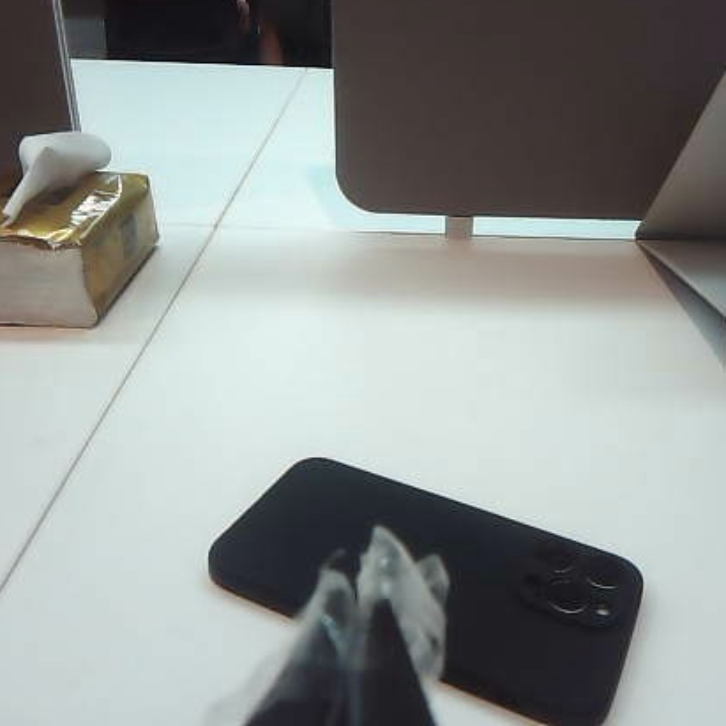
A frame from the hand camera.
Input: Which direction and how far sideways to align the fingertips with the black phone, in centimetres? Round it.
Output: Right 3cm.
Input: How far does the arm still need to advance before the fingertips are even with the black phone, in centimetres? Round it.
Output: 14cm.
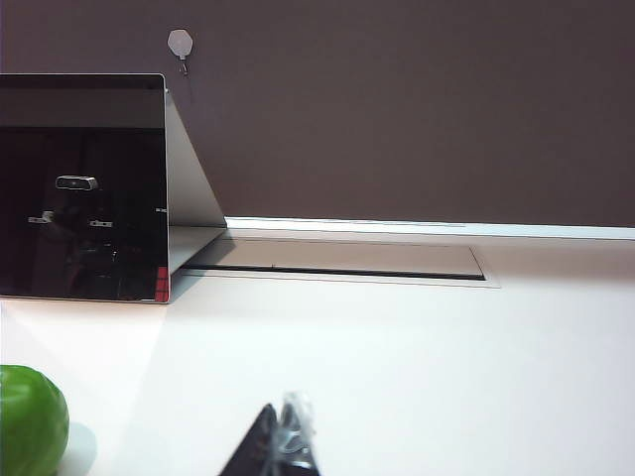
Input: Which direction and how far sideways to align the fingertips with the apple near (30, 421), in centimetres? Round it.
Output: Left 15cm.
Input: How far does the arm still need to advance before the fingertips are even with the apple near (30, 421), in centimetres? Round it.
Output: 9cm.
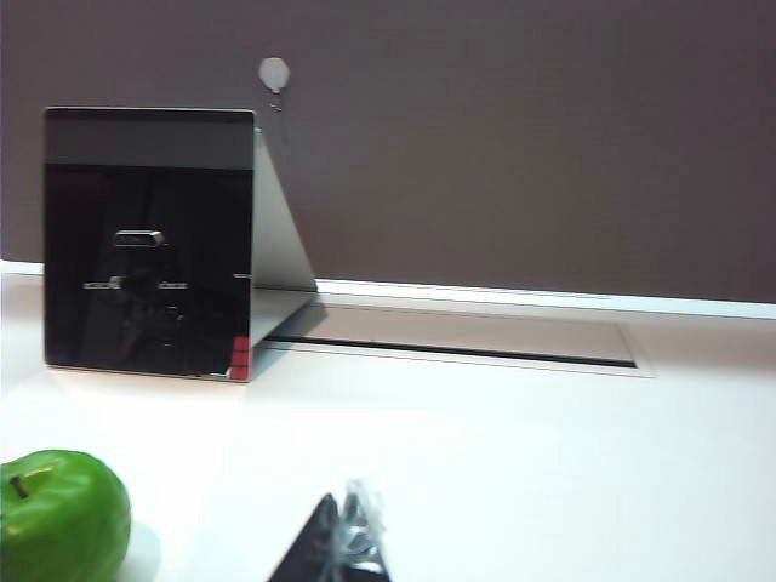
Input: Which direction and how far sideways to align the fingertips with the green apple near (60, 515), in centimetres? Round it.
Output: Left 14cm.
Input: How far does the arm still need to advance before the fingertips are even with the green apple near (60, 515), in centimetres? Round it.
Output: 9cm.
